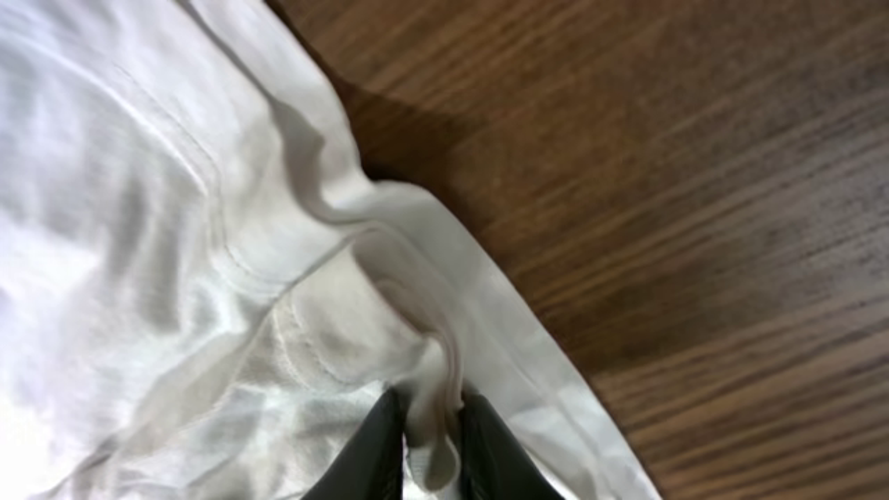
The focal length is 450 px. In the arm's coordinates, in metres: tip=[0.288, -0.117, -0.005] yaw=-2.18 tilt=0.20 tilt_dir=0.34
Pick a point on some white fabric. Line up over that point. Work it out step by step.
White fabric: at (239, 285)
Going straight down, the gripper lands at: (439, 414)
Gap right in the image ≈ -0.046 m
Gap up in the image ≈ 0.024 m
Image right, in the arm's axes = (cos(yaw), sin(yaw)) = (cos(-2.18), sin(-2.18)) = (-0.572, -0.820)
Image up, in the arm's axes = (-sin(yaw), cos(yaw)) = (0.820, -0.572)
Move = gap right × image right + gap up × image up = -0.046 × (-0.572, -0.820) + 0.024 × (0.820, -0.572) = (0.046, 0.024) m
New position = tip + move = (0.288, -0.117) + (0.046, 0.024) = (0.334, -0.093) m
Length of the move = √(0.046² + 0.024²) = 0.052 m
Lined up already (within 0.02 m)? 0.052 ≥ 0.02, so no
